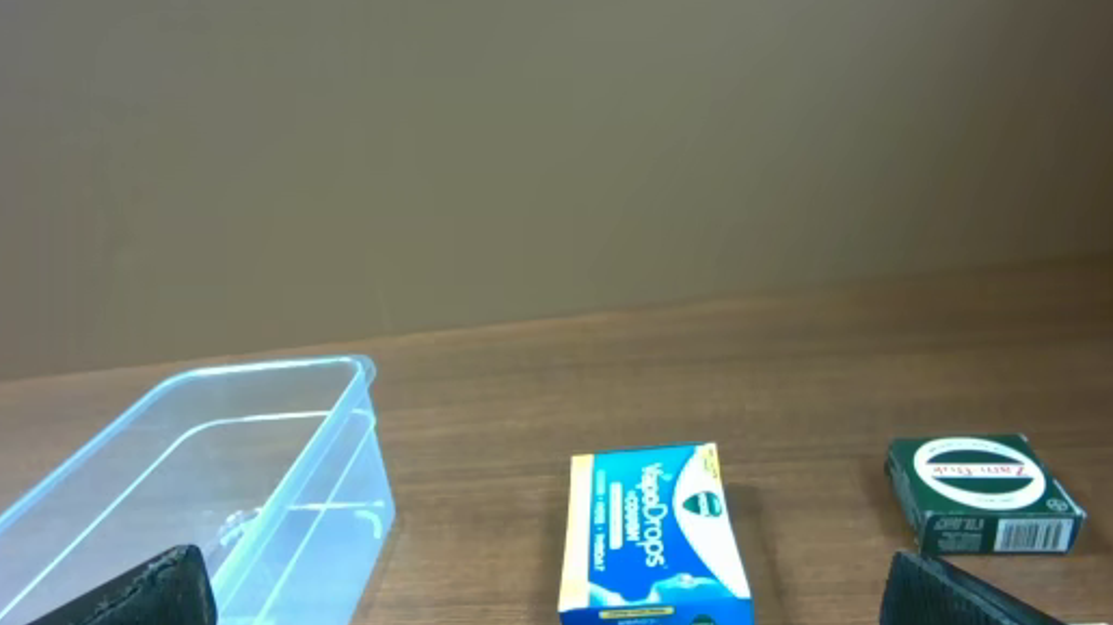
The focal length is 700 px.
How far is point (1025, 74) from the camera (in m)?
0.54
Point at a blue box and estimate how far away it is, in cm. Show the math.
Location: (655, 589)
Edge pixels: (565, 552), (733, 541)
Apparent size = √((733 − 565)² + (552 − 541)²) = 168 px
Physical size ≈ 7.6 cm
Depth = focal length × physical size ÷ apparent size = 700 × 7.6 ÷ 168 = 31.7 cm
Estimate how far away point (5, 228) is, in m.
0.64
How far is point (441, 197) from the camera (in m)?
0.60
